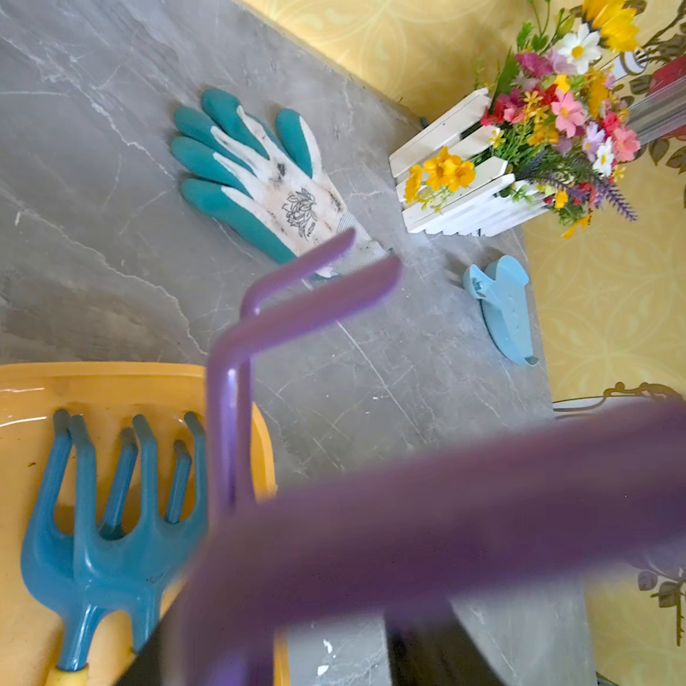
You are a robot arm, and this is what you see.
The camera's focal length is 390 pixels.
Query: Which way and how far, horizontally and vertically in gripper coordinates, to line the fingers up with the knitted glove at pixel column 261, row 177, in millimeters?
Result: Move the gripper 34 mm left and 54 mm up.
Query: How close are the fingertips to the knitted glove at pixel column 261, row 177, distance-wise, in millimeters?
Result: Distance is 287 mm.
